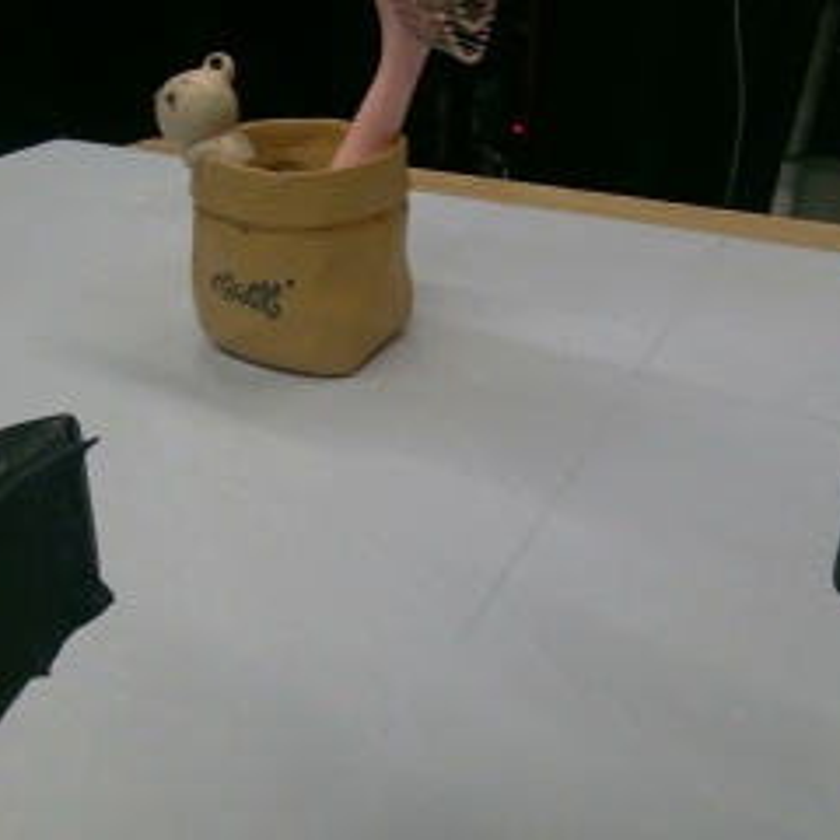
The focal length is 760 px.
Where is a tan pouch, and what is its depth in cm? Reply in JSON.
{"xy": [302, 278], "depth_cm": 25.8}
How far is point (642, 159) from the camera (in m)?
1.69
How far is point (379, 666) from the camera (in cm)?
17.5
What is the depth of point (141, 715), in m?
0.17
